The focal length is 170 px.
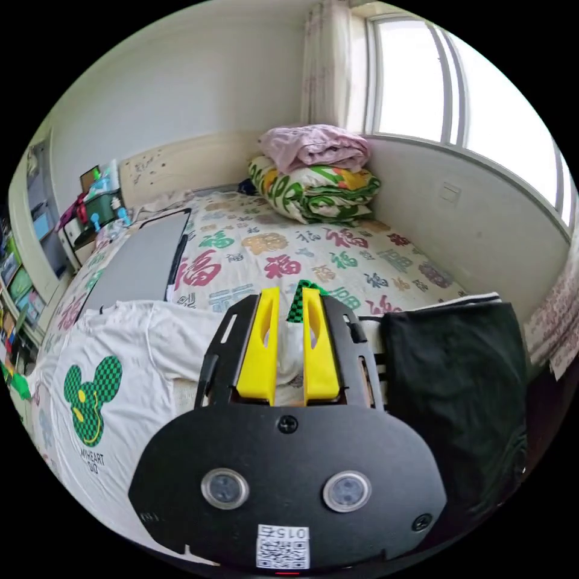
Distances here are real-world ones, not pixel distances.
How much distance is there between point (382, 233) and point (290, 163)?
0.785 m

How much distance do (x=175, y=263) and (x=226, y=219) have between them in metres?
0.575

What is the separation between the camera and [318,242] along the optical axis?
88.5cm

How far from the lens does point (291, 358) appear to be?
0.410m

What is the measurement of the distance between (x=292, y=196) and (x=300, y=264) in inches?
19.16

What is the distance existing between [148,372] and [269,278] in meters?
0.506

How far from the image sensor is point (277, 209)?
109.8 centimetres

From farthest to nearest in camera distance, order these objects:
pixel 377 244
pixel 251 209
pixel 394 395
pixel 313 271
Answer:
1. pixel 251 209
2. pixel 377 244
3. pixel 313 271
4. pixel 394 395

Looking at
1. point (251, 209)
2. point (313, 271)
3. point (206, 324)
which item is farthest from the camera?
point (251, 209)

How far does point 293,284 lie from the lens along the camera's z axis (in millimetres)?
617

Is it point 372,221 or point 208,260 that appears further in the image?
point 372,221

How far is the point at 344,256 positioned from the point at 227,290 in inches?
22.44

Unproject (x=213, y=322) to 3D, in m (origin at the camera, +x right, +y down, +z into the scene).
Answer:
(-0.233, 0.085, 0.484)

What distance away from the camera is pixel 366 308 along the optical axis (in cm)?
56.6

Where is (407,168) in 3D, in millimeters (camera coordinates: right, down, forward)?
(771, -823, 757)

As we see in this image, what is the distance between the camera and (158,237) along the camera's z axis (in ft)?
2.943

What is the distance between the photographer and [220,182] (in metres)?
1.806

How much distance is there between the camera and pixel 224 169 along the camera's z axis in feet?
5.652

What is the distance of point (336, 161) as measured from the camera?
922 millimetres

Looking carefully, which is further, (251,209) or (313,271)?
(251,209)

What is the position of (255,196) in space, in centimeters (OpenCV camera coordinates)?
(-36.1, -103.3, 158.4)

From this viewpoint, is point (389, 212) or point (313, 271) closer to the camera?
point (313, 271)

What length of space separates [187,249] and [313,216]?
0.802 metres
